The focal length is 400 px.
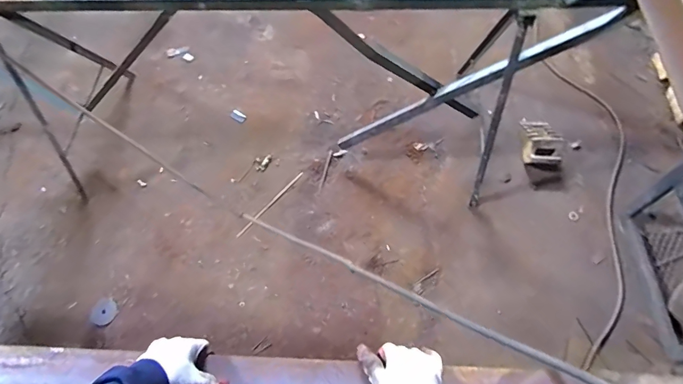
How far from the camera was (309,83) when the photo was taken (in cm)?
182.8

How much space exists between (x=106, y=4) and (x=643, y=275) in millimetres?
1925

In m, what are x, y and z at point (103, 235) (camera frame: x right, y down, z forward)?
(-0.933, 0.170, 1.561)

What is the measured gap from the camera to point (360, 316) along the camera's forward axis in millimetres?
1394

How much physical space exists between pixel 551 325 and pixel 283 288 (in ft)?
3.095

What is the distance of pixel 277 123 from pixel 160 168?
0.530 metres

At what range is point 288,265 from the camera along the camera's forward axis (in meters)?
1.475

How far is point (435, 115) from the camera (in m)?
1.681

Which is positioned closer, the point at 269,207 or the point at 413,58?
the point at 269,207

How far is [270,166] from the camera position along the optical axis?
1.667 m

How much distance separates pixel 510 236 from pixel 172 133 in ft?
4.880

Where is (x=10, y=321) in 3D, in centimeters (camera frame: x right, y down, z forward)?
(-114.4, 44.8, 137.4)

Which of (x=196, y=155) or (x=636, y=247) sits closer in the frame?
(x=636, y=247)

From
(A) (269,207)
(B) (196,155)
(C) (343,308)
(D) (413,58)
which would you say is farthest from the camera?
(D) (413,58)

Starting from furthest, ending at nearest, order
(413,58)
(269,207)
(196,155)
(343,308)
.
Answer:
(413,58) > (196,155) > (269,207) > (343,308)

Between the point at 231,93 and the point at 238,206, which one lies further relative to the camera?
the point at 231,93

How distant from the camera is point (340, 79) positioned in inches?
72.17

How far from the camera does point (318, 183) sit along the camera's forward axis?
1.629 m

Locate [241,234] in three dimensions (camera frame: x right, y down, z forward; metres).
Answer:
(-0.383, 0.162, 1.526)

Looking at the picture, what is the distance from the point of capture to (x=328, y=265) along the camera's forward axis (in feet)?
4.765

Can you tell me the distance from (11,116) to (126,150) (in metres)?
0.571

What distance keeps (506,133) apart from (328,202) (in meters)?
0.862

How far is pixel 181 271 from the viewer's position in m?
1.460
